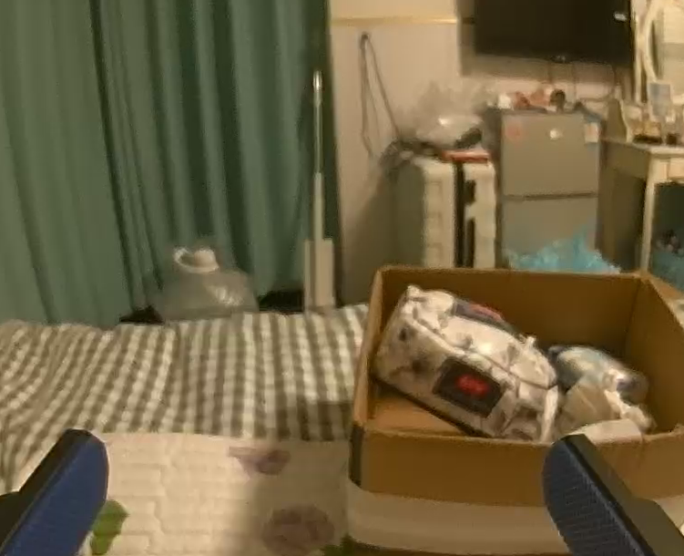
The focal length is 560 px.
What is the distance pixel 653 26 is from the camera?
6.438 ft

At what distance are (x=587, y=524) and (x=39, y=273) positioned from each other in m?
1.670

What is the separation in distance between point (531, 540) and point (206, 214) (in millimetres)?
2073

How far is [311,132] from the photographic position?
2.147 meters

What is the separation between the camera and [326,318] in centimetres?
57.7

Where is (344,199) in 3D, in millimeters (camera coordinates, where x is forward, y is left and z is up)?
(2189, -11, 308)

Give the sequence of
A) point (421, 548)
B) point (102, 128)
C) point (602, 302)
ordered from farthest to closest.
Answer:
point (102, 128), point (602, 302), point (421, 548)

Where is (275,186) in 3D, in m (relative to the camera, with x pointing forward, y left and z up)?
(2.213, 0.264, 0.365)

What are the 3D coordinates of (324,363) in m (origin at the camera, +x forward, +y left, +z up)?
(0.498, 0.015, -0.076)

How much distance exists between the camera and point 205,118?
2.075 meters

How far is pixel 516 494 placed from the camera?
0.257 metres

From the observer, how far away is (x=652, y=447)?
0.241 meters

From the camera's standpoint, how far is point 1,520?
70mm

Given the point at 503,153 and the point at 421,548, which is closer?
the point at 421,548

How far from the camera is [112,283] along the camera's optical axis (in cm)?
202.3

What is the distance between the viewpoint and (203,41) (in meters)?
1.981

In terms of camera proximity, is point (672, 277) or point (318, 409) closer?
point (318, 409)

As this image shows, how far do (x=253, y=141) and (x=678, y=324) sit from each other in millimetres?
1964

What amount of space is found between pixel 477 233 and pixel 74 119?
1.417m

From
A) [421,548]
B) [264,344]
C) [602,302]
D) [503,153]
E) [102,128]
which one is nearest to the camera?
[421,548]

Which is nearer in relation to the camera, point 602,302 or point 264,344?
point 602,302

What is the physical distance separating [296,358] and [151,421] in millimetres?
144

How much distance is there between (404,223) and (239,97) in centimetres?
79.1
